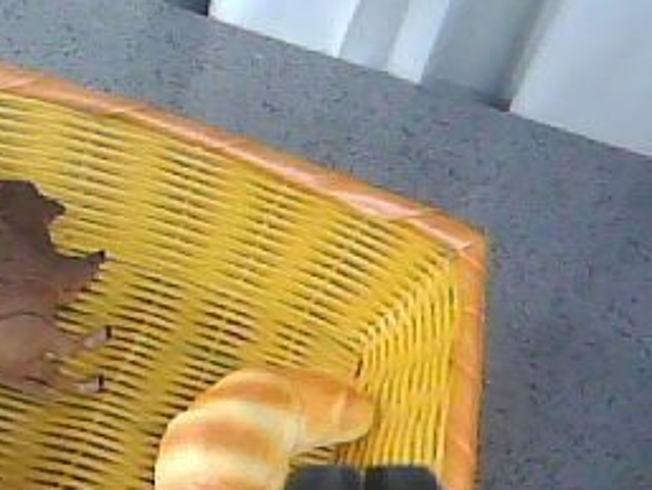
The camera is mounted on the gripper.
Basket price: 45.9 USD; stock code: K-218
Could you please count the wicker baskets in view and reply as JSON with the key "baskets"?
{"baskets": 1}
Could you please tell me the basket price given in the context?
45.9 USD
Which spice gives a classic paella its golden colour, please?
Saffron
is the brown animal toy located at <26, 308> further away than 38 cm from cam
Yep
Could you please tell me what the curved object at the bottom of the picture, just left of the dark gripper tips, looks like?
It looks like a croissant.
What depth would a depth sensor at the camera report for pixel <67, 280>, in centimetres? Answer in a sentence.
The depth at pixel <67, 280> is 50.8 cm.
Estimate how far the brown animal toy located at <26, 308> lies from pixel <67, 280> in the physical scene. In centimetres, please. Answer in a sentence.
The real-world distance between pixel <67, 280> and the brown animal toy located at <26, 308> is approximately 2.4 cm.
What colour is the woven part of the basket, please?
Yellow
